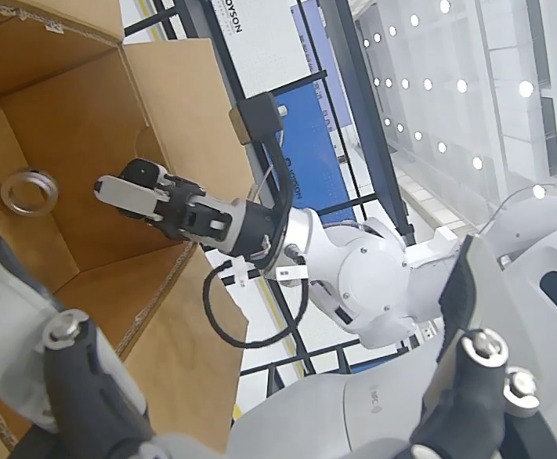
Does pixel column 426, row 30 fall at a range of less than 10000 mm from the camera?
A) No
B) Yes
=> B)
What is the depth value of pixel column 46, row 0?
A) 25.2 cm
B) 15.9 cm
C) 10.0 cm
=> A)
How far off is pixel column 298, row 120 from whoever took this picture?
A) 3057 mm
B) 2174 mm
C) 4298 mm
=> A)
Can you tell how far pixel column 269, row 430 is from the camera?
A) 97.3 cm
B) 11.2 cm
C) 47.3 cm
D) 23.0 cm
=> C)
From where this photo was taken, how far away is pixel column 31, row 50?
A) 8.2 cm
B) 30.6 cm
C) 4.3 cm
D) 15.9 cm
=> B)
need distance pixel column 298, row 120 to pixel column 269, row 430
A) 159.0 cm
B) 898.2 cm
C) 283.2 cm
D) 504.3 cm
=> C)
